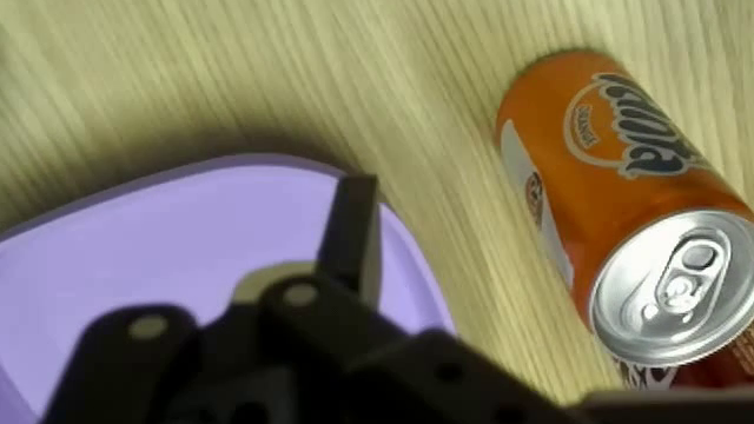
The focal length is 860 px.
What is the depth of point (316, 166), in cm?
30.0
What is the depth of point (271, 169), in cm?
28.8
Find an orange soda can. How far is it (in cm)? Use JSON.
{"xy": [655, 243], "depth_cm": 23.0}
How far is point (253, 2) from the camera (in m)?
0.283
